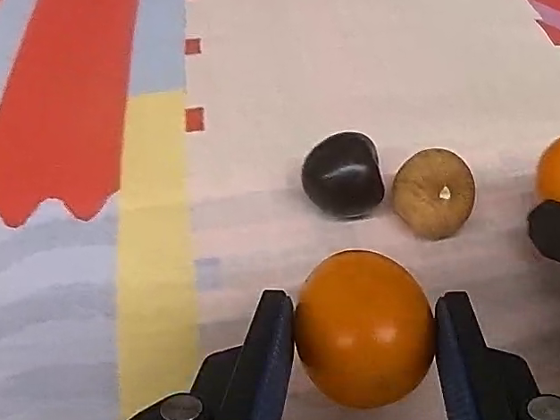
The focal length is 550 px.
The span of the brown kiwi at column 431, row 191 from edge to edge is 27mm.
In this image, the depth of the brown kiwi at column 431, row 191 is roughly 168mm.
